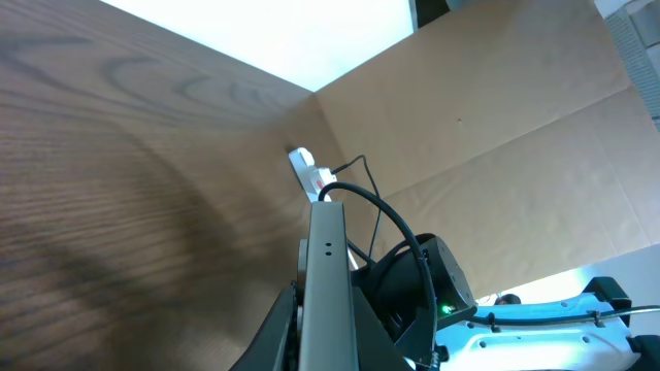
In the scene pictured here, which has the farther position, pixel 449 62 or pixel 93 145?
pixel 449 62

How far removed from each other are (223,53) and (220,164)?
0.908 ft

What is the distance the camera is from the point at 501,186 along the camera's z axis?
96.8cm

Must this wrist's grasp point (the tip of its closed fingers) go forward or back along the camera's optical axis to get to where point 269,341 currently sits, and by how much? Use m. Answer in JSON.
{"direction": "back", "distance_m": 0.031}

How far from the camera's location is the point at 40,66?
285 mm

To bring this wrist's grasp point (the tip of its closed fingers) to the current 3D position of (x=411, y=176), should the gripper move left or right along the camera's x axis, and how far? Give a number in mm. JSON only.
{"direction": "right", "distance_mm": 247}

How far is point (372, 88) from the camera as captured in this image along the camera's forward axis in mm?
1054

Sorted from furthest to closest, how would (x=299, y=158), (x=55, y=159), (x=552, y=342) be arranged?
(x=299, y=158)
(x=552, y=342)
(x=55, y=159)

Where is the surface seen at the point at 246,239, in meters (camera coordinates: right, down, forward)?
(-0.113, 0.071, 0.442)

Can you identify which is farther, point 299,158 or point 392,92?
point 392,92

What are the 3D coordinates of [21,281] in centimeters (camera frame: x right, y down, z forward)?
(-19.8, 6.1, 21.1)

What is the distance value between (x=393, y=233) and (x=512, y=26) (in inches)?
26.85

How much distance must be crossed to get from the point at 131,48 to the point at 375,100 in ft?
2.504

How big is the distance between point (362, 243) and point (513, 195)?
471 mm

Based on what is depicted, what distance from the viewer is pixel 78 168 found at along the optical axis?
0.276 m

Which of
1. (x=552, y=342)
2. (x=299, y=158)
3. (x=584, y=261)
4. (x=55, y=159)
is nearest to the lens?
(x=55, y=159)

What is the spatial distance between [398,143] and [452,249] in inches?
14.36

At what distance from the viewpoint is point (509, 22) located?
92.4 cm

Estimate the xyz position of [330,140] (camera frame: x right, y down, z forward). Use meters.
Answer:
(-0.007, -0.140, 1.038)

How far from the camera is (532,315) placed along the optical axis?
1.019ft

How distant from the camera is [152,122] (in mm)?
378

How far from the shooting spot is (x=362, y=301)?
8.1cm

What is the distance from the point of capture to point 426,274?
0.763 feet

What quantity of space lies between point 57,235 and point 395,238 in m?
0.912

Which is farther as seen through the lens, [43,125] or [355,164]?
[355,164]

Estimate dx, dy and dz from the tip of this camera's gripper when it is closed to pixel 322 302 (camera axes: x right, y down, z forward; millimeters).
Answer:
(-2, -5, -14)

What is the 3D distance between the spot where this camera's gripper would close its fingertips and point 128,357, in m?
0.236
